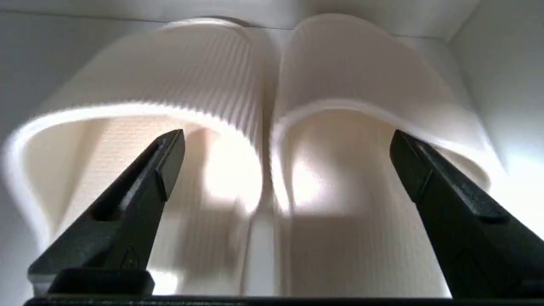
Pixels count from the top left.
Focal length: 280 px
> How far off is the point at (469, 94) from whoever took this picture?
About 6.5 in.
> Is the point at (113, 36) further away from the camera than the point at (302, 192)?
Yep.
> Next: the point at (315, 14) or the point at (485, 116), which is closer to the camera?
The point at (485, 116).
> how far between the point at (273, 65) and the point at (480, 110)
About 4.9 in.
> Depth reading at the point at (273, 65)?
About 7.1 in.
